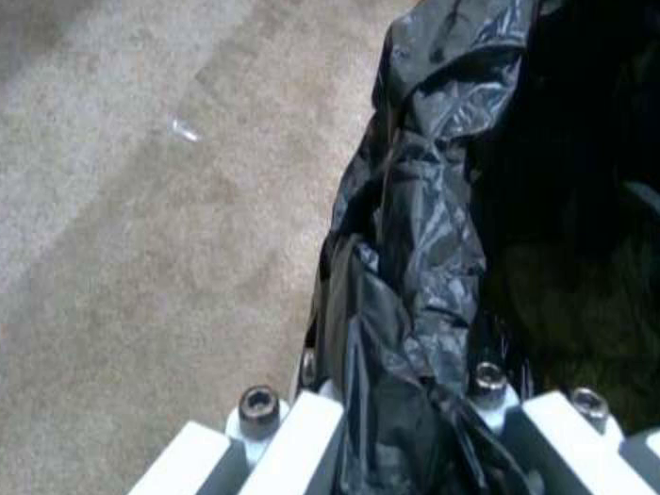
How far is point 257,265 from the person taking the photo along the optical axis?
52.3 cm

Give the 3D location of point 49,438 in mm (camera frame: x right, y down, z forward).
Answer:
(-229, 118, 380)

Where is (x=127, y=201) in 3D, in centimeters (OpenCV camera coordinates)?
(-21.5, -3.7, 50.1)

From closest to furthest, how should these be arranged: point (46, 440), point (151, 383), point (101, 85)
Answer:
point (46, 440)
point (151, 383)
point (101, 85)

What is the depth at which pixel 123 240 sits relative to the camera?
47.8cm

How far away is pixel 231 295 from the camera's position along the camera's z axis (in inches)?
19.49

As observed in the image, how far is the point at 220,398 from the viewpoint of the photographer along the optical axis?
0.443 meters

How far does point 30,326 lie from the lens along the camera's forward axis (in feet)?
1.357

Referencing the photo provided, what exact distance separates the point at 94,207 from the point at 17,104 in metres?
0.127

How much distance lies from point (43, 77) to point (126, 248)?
193 mm

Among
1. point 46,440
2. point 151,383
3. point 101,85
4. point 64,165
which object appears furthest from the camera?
point 101,85

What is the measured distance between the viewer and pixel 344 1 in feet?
2.716

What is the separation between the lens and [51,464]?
372 millimetres

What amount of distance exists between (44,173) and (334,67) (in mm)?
420

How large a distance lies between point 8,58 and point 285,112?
319mm

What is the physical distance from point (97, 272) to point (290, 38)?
41.0cm

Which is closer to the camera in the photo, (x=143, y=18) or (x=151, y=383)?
(x=151, y=383)

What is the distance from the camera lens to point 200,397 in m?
0.437

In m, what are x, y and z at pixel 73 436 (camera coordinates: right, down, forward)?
(-0.214, 0.118, 0.386)

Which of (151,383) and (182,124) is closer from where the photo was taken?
(151,383)

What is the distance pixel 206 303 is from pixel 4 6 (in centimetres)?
36.7

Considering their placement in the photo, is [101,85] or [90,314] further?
[101,85]

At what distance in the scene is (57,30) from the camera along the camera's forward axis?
569 millimetres
